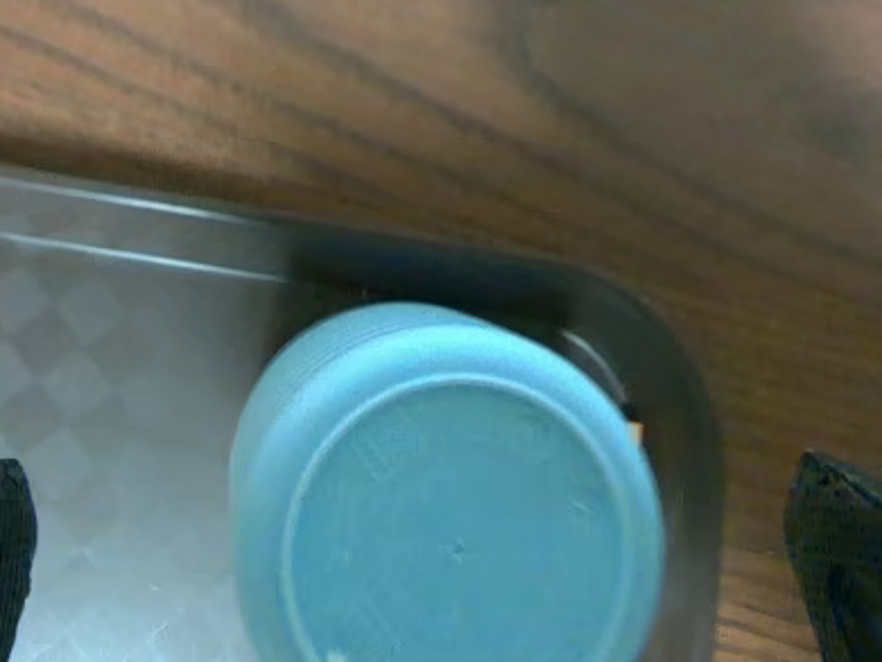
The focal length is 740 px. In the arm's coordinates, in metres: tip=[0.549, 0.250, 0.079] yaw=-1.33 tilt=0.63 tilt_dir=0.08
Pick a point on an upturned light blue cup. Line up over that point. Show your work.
Upturned light blue cup: pixel (455, 507)
Going straight down, the gripper lands at: (412, 521)
Gap right in the image ≈ 0.006 m
Gap up in the image ≈ 0.002 m
Image right, in the arm's axes = (cos(yaw), sin(yaw)) = (cos(-1.33), sin(-1.33)) = (0.238, -0.971)
Image up, in the arm's axes = (-sin(yaw), cos(yaw)) = (0.971, 0.238)
Move = gap right × image right + gap up × image up = 0.006 × (0.238, -0.971) + 0.002 × (0.971, 0.238) = (0.003, -0.005) m
New position = tip + move = (0.549, 0.250) + (0.003, -0.005) = (0.552, 0.245) m
Length of the move = √(0.003² + (-0.005)²) = 0.006 m
Lined up before the move (within 0.02 m)? 0.006 < 0.02, so yes
